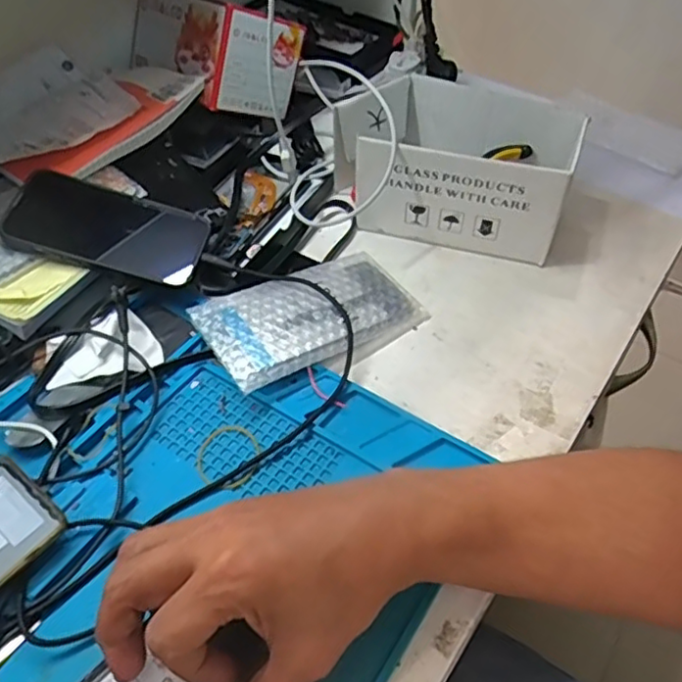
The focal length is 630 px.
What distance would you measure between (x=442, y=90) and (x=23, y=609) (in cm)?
53.7

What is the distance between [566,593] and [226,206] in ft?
1.361

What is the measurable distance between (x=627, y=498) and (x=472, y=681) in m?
0.241

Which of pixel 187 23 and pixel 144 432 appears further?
pixel 187 23

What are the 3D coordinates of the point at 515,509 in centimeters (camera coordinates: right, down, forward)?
(9.2, 8.9, 33.2)

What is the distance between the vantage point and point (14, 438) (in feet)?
1.386

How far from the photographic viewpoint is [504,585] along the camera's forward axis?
0.331m

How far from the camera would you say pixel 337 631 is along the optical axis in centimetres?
29.0

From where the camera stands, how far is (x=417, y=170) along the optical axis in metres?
0.527

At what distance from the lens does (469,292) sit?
1.756 feet

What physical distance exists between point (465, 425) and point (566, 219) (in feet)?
0.849

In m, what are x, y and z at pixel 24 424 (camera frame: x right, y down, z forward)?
(-0.215, 0.057, 0.426)

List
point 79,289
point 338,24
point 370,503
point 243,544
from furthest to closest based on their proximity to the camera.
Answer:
point 338,24, point 79,289, point 370,503, point 243,544

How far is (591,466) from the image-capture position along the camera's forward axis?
354 mm

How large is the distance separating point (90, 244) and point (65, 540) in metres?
0.232

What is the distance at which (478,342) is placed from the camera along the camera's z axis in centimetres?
49.8

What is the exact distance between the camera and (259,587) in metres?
0.275

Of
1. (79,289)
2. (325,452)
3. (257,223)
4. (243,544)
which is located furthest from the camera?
(257,223)

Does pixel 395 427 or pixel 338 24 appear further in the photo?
pixel 338 24

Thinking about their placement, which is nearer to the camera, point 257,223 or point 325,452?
point 325,452

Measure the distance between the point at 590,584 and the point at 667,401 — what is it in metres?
1.241

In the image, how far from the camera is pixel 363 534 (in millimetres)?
301

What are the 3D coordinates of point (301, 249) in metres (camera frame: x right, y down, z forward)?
(-0.036, -0.084, 0.573)
